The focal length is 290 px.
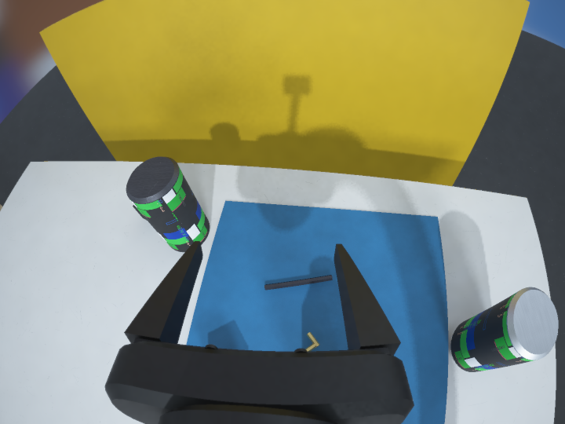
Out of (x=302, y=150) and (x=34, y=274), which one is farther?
(x=302, y=150)

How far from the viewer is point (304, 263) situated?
344 millimetres

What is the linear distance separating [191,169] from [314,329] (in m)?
0.311

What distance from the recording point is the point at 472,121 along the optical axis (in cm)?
54.3

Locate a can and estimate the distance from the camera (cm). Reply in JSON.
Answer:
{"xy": [168, 202], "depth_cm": 28.3}

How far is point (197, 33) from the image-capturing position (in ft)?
1.631

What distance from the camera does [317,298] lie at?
12.51 inches

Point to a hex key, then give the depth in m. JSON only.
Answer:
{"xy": [313, 341], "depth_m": 0.286}

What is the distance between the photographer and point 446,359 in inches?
10.16

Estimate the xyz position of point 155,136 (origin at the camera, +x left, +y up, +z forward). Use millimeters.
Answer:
(384, 229, 790)

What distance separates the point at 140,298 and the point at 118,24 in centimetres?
58.8

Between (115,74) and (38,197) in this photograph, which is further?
(115,74)

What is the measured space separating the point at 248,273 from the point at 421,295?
0.213m

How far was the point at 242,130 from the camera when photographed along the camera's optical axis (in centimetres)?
72.4

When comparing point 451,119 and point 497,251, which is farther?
point 451,119

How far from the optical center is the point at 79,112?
6.774 feet

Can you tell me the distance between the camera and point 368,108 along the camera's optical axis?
1.949ft

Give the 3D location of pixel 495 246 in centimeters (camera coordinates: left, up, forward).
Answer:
(-30.1, -4.9, 32.5)

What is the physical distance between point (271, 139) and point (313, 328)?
1.781 ft
